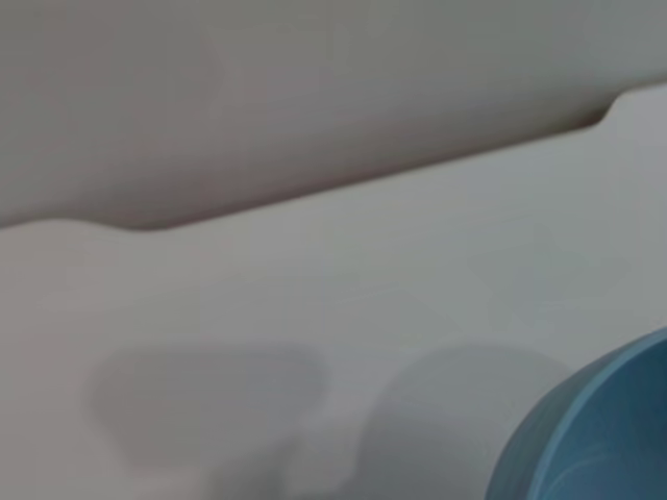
Along the viewing direction, how far away is point (263, 241)? A rough figure will do. Tell me briefly.
The z-distance from the camera to point (263, 241) is 35 cm.
Along the viewing direction, how far away is point (34, 449)? A rough figure will do. Tell me briefly.
The z-distance from the camera to point (34, 449) is 27 cm.
Along the viewing direction, how far away is point (162, 468)? A rough figure will do. Tell me briefly.
The z-distance from the camera to point (162, 468) is 27 cm.
Along the viewing direction, how far away is point (147, 165)? A rough figure will do. Tell me briefly.
The z-distance from the camera to point (147, 165) is 34 cm.
Along the viewing direction, how far away is point (89, 308)? A rough figure will do. Tell me briefly.
The z-distance from the camera to point (89, 308) is 31 cm.
Along the viewing direction, how far away is point (317, 472)? A rough figure will do. Tell me briefly.
The z-distance from the camera to point (317, 472) is 28 cm.
